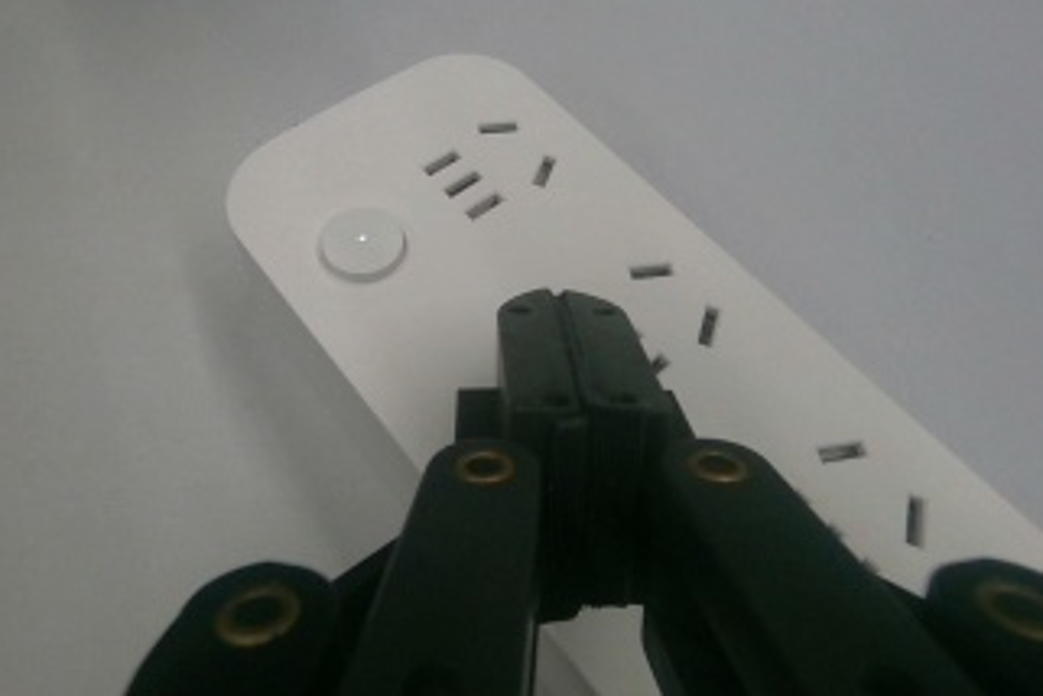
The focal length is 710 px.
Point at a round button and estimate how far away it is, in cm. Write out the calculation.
Position in the image: (365, 235)
Endpoints: (320, 245), (404, 245)
Size in the image = 404 - 320 = 84 px
Actual size ~ 1.5 cm
Depth = focal length * actual size / size in the image = 710 * 1.5 / 84 = 12.7 cm
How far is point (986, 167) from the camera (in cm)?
18.6
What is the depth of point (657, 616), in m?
0.072
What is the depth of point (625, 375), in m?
0.079
